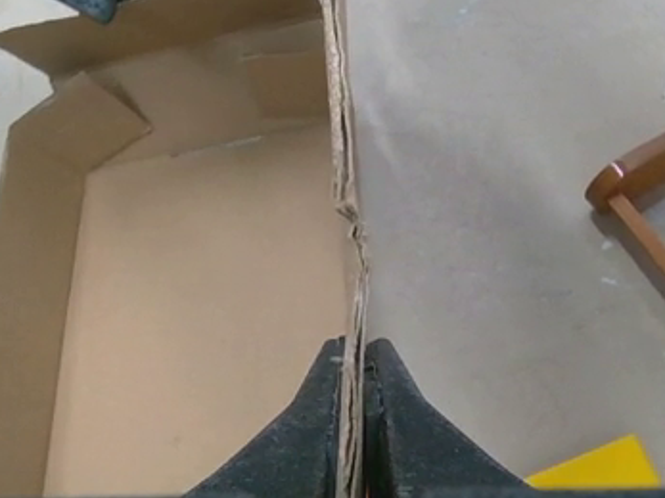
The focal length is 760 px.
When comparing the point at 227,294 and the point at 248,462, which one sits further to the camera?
the point at 227,294

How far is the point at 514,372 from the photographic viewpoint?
39.1 centimetres

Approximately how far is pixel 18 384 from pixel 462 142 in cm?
28.5

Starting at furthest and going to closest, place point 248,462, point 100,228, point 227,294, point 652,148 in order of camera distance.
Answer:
1. point 100,228
2. point 227,294
3. point 652,148
4. point 248,462

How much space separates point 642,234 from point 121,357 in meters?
0.29

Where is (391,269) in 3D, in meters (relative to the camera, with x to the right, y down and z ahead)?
(0.034, 0.012, 0.429)

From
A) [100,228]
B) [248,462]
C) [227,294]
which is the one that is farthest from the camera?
[100,228]

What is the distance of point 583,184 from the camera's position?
432 millimetres

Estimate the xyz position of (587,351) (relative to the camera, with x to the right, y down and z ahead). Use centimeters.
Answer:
(13.4, 5.4, 38.9)

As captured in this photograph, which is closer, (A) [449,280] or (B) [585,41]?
(A) [449,280]

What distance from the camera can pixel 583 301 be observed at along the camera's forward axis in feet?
1.32

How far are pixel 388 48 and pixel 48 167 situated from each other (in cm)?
22.6

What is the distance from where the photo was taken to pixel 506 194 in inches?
17.22

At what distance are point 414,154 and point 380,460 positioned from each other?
384 mm

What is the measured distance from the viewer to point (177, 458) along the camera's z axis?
1.281 ft

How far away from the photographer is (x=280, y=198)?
44.7 cm

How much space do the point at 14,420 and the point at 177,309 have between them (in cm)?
10.1

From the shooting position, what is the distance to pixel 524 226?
1.400 feet

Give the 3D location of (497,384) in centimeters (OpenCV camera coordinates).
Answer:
(8.7, 7.1, 39.0)

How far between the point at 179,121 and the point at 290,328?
15.1 centimetres

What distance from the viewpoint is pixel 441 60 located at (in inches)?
19.18

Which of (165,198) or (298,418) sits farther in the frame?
(165,198)

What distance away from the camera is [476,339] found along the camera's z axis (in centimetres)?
40.2
